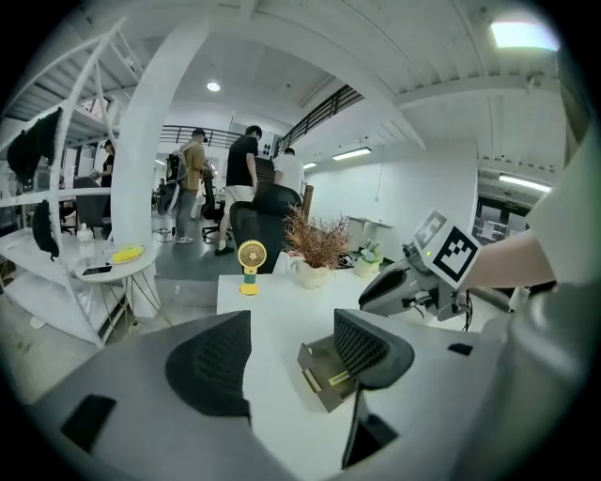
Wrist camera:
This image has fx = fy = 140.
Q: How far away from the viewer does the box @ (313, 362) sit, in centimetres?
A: 18 cm
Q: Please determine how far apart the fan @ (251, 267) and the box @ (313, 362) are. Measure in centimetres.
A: 28 cm
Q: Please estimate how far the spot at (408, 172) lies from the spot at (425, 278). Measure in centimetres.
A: 321 cm
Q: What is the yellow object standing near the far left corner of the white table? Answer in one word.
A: Fan
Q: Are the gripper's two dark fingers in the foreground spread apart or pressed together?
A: Spread apart
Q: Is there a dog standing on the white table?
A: No, there is no dog on the table.
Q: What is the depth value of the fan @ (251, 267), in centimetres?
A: 38 cm
